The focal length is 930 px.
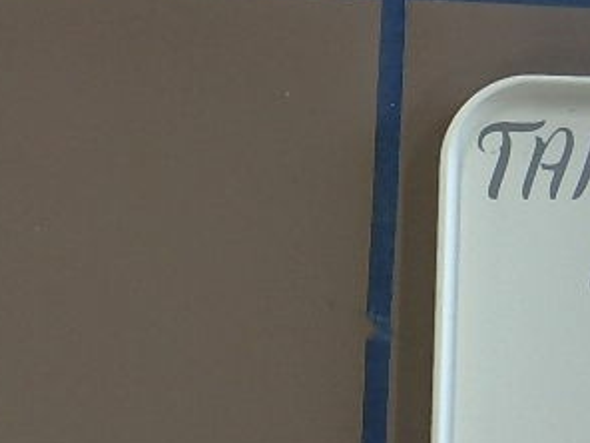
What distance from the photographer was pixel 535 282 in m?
0.376

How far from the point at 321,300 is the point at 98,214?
0.311ft

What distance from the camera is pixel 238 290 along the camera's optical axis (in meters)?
0.368

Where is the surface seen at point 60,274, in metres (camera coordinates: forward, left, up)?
(0.361, 0.092, -0.021)

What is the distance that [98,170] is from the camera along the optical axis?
361 mm

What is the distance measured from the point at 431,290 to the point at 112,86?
0.150m

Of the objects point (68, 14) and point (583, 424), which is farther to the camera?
point (583, 424)

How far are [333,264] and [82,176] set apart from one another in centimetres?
10.5

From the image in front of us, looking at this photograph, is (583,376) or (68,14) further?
(583,376)

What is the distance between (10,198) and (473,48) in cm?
19.2

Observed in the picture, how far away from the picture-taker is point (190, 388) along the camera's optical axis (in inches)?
14.51

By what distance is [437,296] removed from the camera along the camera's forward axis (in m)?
0.367

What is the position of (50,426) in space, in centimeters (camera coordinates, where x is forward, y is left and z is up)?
(36.4, 9.6, -8.1)

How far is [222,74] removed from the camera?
36.3 centimetres

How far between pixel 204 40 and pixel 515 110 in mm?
126

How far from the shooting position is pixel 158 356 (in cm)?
36.7

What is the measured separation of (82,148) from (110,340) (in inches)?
3.00

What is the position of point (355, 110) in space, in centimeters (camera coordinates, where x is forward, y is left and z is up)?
(36.8, -2.4, 4.4)

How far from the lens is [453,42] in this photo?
371mm

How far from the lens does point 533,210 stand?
37.4 cm
